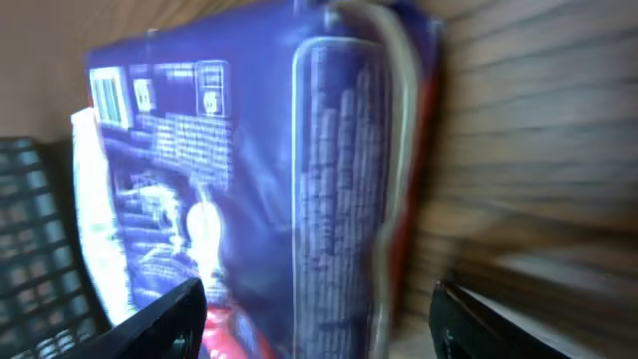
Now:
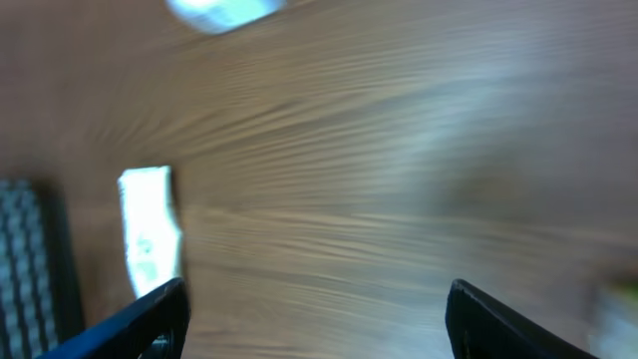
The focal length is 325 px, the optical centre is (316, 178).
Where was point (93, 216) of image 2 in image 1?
hidden
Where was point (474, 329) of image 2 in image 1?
on the gripper
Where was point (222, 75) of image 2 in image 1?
out of view
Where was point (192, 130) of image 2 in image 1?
[138, 24]
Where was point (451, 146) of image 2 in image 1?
out of view
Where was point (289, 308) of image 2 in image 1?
out of view
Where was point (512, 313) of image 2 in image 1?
on the gripper
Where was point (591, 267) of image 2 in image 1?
out of view
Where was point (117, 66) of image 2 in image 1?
out of view
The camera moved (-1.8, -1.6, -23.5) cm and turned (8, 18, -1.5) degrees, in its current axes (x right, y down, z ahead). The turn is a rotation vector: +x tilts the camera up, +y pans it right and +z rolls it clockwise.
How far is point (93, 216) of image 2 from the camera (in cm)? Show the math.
In image 1: hidden, so can't triangulate
Depth: about 52.6 cm
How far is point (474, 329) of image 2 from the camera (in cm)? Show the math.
In image 1: it moves with the camera, so can't triangulate
Depth: about 7.9 cm
